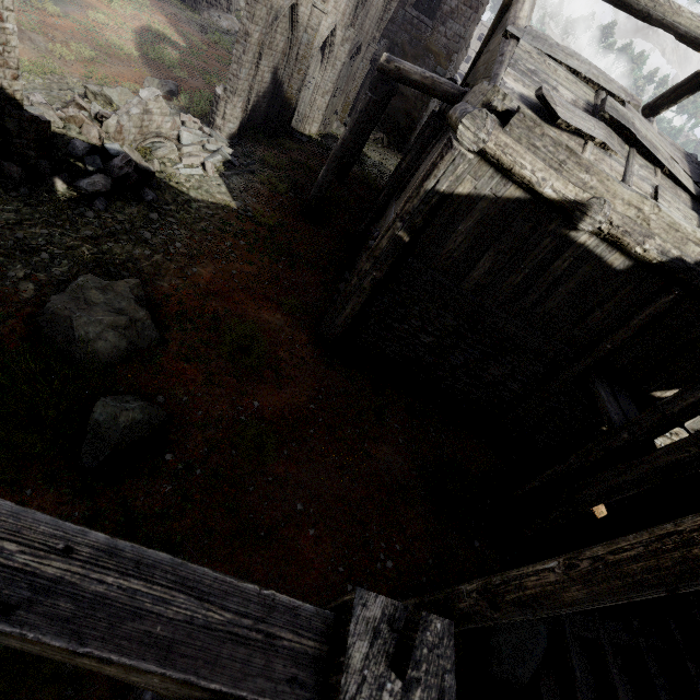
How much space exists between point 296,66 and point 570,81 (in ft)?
39.0

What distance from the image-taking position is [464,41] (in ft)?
71.5

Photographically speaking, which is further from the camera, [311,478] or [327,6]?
[327,6]

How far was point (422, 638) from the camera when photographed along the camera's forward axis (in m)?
0.84

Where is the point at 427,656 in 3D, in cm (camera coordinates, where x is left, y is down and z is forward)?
(-18, 71, 81)

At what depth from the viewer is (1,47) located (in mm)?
5988

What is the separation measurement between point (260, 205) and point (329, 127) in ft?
41.0

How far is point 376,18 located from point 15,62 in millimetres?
18862

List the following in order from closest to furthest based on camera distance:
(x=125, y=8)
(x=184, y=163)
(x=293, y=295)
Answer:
(x=293, y=295), (x=184, y=163), (x=125, y=8)

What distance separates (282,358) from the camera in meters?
7.48

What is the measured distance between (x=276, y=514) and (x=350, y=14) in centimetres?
2058

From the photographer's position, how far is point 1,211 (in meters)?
6.61

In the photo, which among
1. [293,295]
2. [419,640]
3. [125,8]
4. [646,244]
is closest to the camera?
[419,640]

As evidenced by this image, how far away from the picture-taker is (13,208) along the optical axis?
678cm

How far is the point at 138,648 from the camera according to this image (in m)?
0.69

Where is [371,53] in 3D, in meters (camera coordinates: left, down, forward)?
(-1.20, -16.73, 19.72)

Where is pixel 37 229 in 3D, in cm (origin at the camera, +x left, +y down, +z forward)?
(599, -232, 671)

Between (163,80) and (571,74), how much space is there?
15979 mm

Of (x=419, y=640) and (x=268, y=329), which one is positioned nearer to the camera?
(x=419, y=640)

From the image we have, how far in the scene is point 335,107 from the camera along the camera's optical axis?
63.9ft

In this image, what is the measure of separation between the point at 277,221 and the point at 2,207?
6072 mm

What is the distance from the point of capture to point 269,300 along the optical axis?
8.34 m
